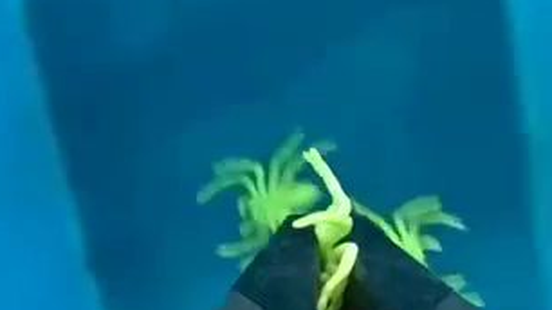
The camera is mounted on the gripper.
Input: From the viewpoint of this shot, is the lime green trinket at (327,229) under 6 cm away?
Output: No
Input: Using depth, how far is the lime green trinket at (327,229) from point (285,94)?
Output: 4.3 cm
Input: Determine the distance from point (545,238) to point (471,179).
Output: 2.4 cm
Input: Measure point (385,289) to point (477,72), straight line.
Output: 7.5 cm
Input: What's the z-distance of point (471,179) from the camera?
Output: 13.8 cm
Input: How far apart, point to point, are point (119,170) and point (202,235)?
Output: 2.4 cm
